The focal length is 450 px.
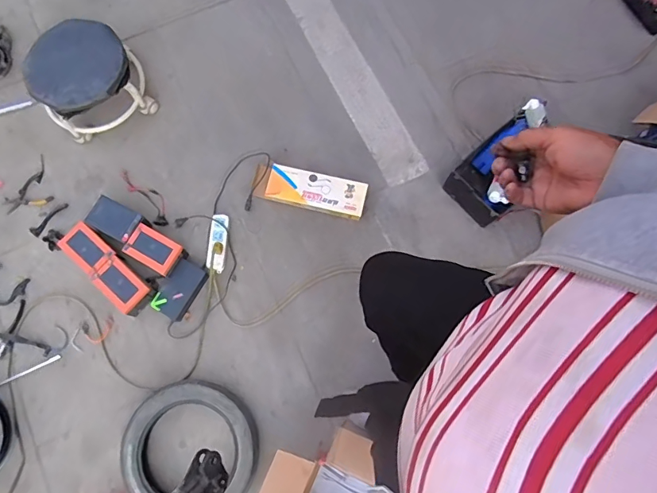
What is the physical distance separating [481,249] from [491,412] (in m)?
1.324

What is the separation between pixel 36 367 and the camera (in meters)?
1.221

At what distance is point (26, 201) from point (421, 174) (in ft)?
4.226

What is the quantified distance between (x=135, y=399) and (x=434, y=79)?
146.2 centimetres

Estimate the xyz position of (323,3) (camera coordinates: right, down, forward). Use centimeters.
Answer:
(-2.2, -90.8, 168.2)

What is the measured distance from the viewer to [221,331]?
4.253 ft

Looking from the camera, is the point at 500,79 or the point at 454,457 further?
the point at 500,79

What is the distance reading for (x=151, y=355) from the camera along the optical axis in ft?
4.170

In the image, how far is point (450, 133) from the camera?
1.621 meters

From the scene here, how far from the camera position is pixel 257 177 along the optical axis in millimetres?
1441

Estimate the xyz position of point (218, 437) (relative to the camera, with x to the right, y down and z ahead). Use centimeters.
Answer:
(-32.0, 55.0, 126.5)

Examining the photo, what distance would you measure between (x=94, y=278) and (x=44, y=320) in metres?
0.211

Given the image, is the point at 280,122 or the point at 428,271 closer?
the point at 428,271

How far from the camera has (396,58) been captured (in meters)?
1.663

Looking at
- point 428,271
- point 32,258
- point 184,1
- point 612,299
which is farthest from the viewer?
point 184,1

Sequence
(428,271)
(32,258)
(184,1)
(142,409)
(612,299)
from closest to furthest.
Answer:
(612,299), (428,271), (142,409), (32,258), (184,1)

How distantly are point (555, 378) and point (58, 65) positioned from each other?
144.1 centimetres

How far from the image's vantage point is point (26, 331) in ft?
4.082

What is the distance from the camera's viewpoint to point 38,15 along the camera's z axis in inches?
59.72

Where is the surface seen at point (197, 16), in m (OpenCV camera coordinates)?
(-0.491, -0.858, 1.632)

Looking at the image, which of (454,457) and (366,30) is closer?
(454,457)

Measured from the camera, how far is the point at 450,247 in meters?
1.481

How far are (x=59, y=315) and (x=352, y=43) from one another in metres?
1.359
